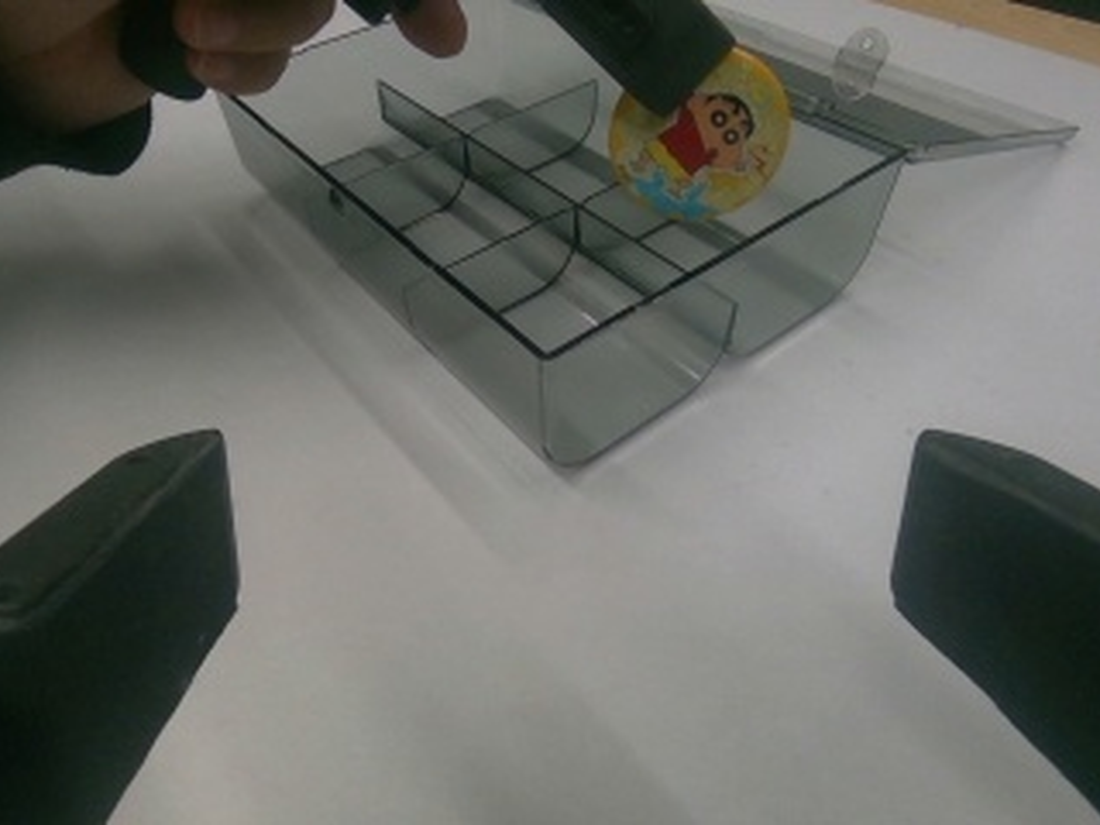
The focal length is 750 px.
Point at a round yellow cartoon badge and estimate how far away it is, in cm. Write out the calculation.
Position in the image: (699, 156)
Edge pixels: (617, 177), (789, 107)
Span in the image = √((789 - 617)² + (177 - 107)²) = 186 px
Physical span ≈ 4.4 cm
Distance from the camera = focal length × physical span / span in the image = 750 × 4.4 / 186 = 17.7 cm
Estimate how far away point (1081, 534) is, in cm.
6.2
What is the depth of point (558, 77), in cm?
29.2
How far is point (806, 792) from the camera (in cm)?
13.4
